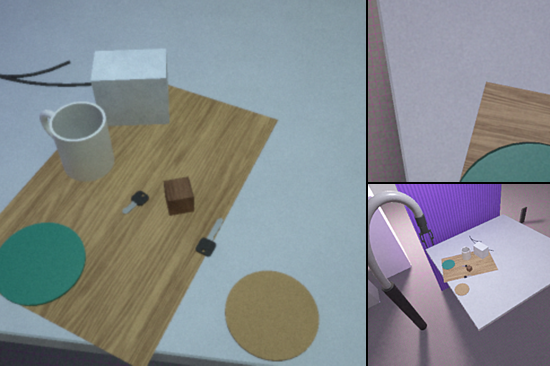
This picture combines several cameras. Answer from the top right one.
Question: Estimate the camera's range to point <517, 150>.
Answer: ~0.241 m

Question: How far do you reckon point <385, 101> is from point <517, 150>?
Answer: ~0.765 m

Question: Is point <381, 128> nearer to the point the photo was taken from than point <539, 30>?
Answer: no

